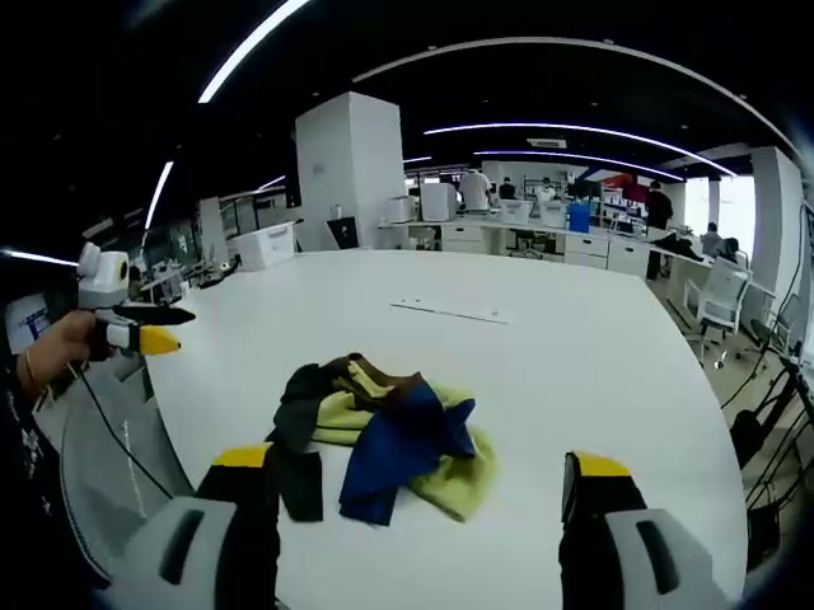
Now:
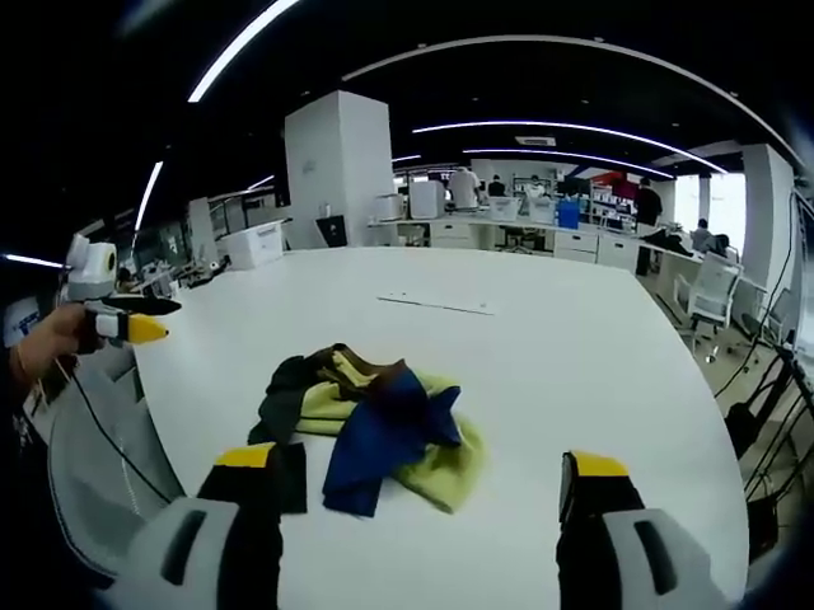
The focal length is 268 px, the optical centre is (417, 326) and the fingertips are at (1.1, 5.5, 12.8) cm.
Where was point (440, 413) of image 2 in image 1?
[455, 425]
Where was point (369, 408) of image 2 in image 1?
[385, 419]
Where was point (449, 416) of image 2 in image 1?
[464, 428]
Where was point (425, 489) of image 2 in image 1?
[438, 499]
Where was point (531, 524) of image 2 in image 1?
[536, 531]
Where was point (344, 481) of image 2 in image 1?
[360, 490]
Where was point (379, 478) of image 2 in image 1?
[395, 488]
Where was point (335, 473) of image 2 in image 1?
[351, 482]
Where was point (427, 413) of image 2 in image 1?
[443, 425]
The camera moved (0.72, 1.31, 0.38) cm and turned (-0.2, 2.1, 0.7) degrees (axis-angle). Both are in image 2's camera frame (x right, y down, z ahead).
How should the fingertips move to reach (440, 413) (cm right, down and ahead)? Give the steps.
In image 1: (455, 425)
Lens distortion: too large to triangulate
Depth by eye ≈ 24.3 cm
Right of the camera ≈ 2.2 cm
Down from the camera ≈ 8.2 cm
Offset = (right, down, depth) − fingertips = (2.2, 8.2, 24.3) − (1.1, 5.5, 12.8) = (1.1, 2.7, 11.5) cm
Would the fingertips close on that exact spot? no
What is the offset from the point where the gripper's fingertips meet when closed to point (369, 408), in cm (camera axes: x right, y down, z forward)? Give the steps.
In image 1: (385, 419)
Lens distortion: small
With the camera's turn undone = (385, 419) rotated by (0.2, -2.1, -0.7) degrees = (376, 419)
Shift in y = 419 − 408 = 11 px
Pixels from centre = 419 − 326 = 93 px
Depth = (focal length × move down − pixels from centre × move ahead) / shift = (268 × 1.31 − 93 × 0.38) / 11 = (351.08 − 35.34) / 11 = 315.74 / 11 = 28.7 cm
Right of the camera ≈ -5.4 cm
Down from the camera ≈ 9.2 cm
Offset = (right, down, depth) − fingertips = (-5.4, 9.2, 28.7) − (1.1, 5.5, 12.8) = (-6.5, 3.7, 15.9) cm
Would the fingertips close on that exact spot? no
